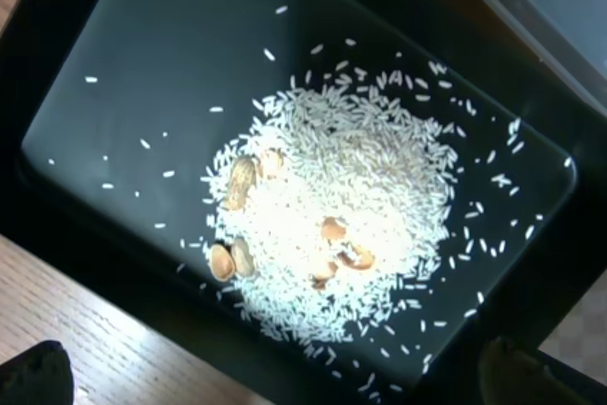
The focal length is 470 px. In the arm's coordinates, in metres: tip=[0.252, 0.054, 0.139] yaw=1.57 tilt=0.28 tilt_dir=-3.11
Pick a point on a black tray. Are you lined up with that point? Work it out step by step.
Black tray: pixel (178, 33)
Going straight down, the gripper lands at: (273, 217)
Offset right in the picture ~ -0.047 m
Offset up in the picture ~ 0.090 m
Picture right, in the arm's axes = (cos(yaw), sin(yaw)) = (cos(1.57), sin(1.57)) = (0.001, 1.000)
Picture up, in the arm's axes = (-sin(yaw), cos(yaw)) = (-1.000, 0.001)
Move = offset right * picture right + offset up * picture up = -0.047 * (0.001, 1.000) + 0.090 * (-1.000, 0.001) = (-0.090, -0.047) m
New position = tip + move = (0.252, 0.054) + (-0.090, -0.047) = (0.162, 0.007) m
Length of the move = sqrt((-0.090)**2 + (-0.047)**2) = 0.102 m
Lined up (within 0.02 m)? 0.102 >= 0.02, so no
